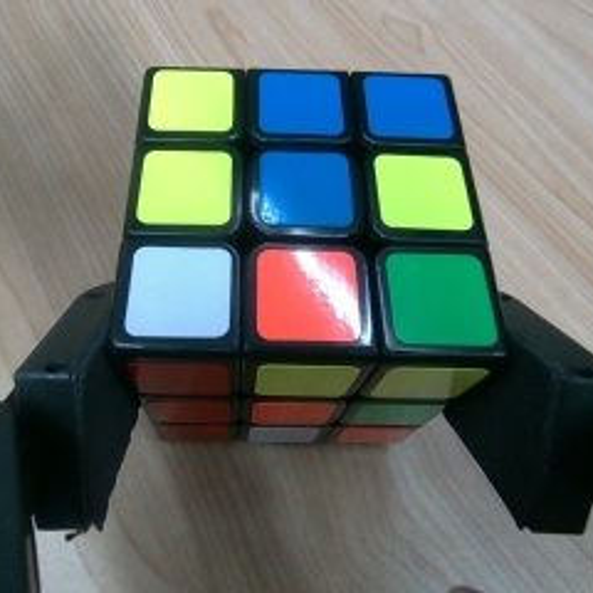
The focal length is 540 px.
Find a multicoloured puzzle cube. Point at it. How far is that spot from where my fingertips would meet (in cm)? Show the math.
Where the fingertips would meet: pixel (278, 327), depth ≈ 11.2 cm
Multicoloured puzzle cube: pixel (307, 327), depth ≈ 6.6 cm
Ahead = object depth - fingertip depth = 6.6 - 11.2 = -4.6 cm
Right of the fingertips ≈ 0.0 cm
Down from the fingertips ≈ -0.3 cm
Distance = sqrt(ahead^2 + right^2 + down^2) = sqrt((-4.6)^2 + 0.0^2 + (-0.3)^2) = 4.6 cm
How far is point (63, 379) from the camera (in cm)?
6.4
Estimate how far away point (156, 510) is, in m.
0.116
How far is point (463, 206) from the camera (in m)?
0.074
